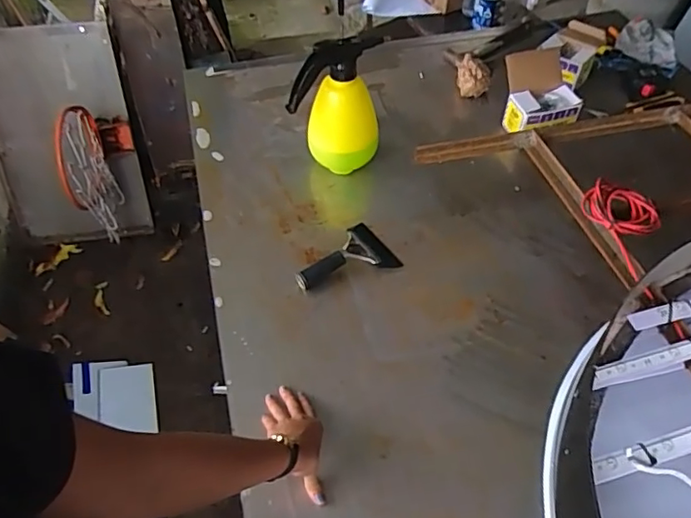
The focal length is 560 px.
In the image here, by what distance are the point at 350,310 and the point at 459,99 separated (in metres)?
0.67

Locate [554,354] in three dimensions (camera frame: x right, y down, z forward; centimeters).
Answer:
(32.6, 14.9, 87.1)

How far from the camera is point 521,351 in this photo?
2.881 feet

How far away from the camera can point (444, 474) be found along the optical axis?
75.3 cm

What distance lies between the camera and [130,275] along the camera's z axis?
2.02 meters

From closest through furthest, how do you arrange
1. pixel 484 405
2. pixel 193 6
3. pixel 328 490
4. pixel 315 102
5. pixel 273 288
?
pixel 328 490, pixel 484 405, pixel 273 288, pixel 315 102, pixel 193 6

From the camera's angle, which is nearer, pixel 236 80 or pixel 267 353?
pixel 267 353

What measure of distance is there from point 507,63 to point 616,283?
20.52 inches

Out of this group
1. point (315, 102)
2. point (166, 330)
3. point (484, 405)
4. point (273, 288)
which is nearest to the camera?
point (484, 405)

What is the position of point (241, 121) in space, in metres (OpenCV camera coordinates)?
(-0.242, -0.322, 1.301)

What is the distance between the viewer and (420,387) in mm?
833

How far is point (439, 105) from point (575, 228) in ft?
1.58

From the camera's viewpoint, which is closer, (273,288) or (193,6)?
(273,288)

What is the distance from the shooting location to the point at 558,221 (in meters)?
1.04

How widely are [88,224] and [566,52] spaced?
1814 millimetres

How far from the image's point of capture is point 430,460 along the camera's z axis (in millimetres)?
766

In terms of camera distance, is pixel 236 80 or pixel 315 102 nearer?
pixel 315 102

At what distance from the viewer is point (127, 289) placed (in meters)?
1.98

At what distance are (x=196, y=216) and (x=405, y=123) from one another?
3.729 feet

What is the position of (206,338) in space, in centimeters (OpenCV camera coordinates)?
(-45.1, 25.9, 181.3)

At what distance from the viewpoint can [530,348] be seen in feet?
2.89

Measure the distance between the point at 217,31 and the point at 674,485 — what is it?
6.945 ft

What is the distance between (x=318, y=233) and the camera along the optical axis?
104.0 cm
